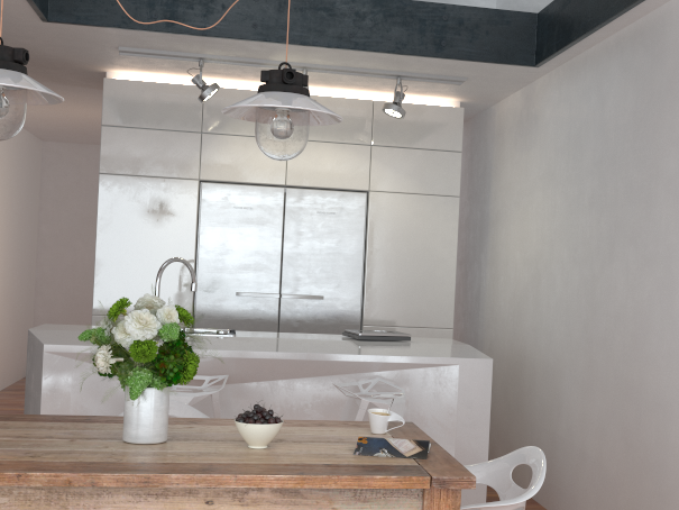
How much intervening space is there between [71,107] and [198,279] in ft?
8.44

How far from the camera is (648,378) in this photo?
422 centimetres

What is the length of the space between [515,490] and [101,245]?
4.00 metres

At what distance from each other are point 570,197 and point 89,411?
270cm

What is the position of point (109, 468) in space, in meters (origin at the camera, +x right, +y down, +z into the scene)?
(-0.59, 0.55, 2.62)

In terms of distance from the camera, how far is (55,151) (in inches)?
435

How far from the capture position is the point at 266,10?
18.0 ft

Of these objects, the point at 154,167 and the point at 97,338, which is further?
the point at 154,167

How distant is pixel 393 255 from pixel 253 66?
1.61 metres

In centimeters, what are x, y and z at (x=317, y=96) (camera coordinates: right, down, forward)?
(-15, -107, 675)

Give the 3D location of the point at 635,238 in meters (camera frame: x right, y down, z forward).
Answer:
(1.35, -0.07, 4.44)

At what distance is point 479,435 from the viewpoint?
4.90 meters

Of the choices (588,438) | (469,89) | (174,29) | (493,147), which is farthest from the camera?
(493,147)

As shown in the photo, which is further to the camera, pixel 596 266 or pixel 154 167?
pixel 154 167

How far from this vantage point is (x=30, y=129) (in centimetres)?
1011

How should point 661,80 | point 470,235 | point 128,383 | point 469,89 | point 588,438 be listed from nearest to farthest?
1. point 128,383
2. point 661,80
3. point 588,438
4. point 469,89
5. point 470,235

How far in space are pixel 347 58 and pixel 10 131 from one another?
311 centimetres

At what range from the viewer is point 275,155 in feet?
10.1

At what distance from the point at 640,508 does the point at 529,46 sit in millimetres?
2717

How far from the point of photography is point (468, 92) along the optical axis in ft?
21.8

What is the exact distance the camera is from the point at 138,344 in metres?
2.96

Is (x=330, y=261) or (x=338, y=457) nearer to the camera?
(x=338, y=457)

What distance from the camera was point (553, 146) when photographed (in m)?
5.67
